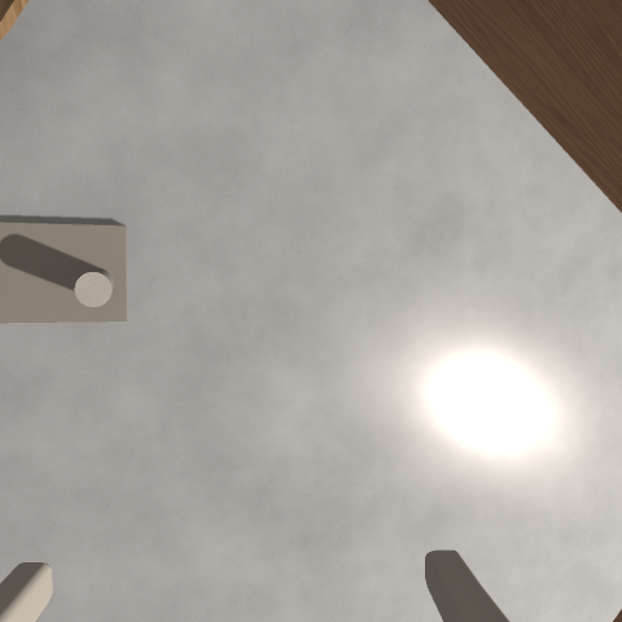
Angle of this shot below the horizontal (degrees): 70
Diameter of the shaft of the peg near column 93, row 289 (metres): 0.017
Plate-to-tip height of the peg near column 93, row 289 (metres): 0.039
